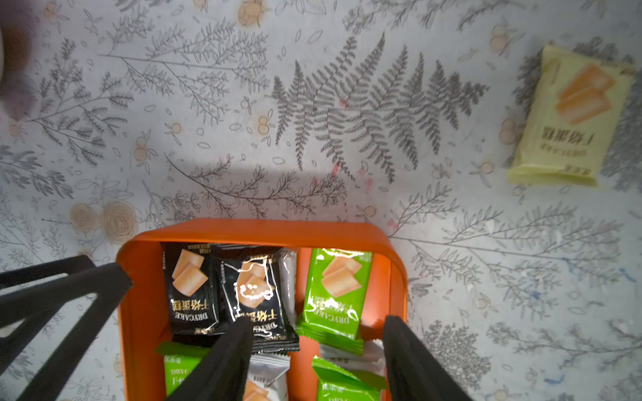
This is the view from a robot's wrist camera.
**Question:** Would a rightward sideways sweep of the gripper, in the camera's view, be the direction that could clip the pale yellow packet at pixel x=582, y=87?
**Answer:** yes

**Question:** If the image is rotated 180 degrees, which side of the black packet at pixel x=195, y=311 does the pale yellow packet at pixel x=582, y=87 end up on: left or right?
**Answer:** left

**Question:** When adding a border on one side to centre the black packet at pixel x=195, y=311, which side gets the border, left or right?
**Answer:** left

